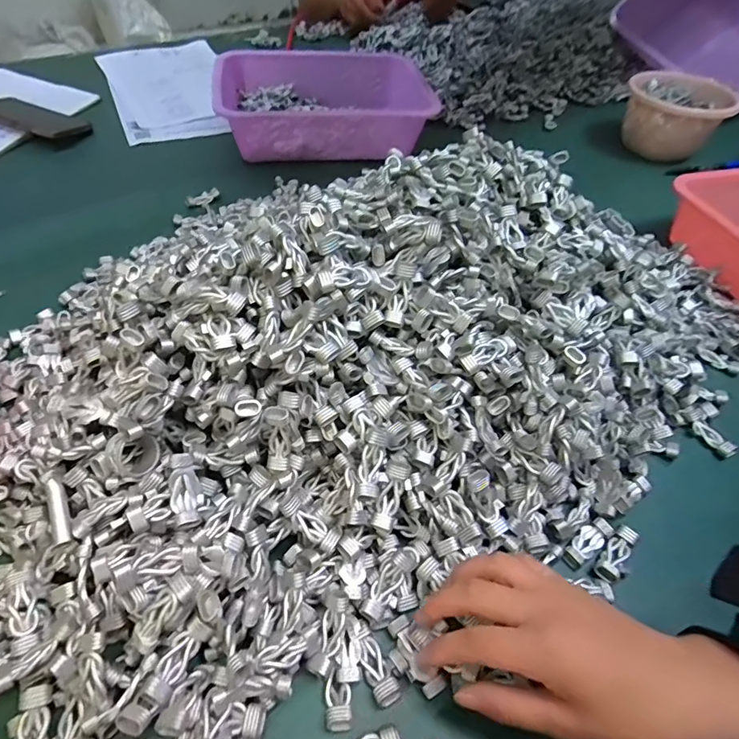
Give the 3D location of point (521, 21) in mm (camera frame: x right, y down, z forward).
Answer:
(263, -609, 839)

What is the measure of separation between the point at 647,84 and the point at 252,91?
586mm

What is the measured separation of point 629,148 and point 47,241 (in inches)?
33.41

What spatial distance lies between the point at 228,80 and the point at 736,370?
728 mm

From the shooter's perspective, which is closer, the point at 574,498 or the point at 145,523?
the point at 145,523

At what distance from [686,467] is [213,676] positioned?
1.261 feet

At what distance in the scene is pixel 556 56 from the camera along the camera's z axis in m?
0.835

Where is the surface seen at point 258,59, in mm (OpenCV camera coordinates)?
(-173, -480, 715)

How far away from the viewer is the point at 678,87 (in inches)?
28.63

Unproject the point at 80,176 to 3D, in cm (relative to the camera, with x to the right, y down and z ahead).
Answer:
(-38.2, -25.4, 59.7)

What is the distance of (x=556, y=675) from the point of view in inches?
9.02

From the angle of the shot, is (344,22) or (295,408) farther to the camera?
(344,22)

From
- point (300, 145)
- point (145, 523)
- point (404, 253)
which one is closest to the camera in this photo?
point (145, 523)

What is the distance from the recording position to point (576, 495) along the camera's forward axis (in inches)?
14.32

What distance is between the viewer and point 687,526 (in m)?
0.387

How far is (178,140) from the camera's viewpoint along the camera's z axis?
665 millimetres

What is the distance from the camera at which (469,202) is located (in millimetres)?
382

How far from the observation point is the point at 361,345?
0.346 meters

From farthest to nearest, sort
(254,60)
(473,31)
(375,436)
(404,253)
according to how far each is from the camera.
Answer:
(473,31)
(254,60)
(404,253)
(375,436)

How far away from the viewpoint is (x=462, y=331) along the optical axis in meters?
0.340

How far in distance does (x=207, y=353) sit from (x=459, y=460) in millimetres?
176

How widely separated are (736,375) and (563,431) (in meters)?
0.249

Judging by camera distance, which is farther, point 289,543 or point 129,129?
point 129,129
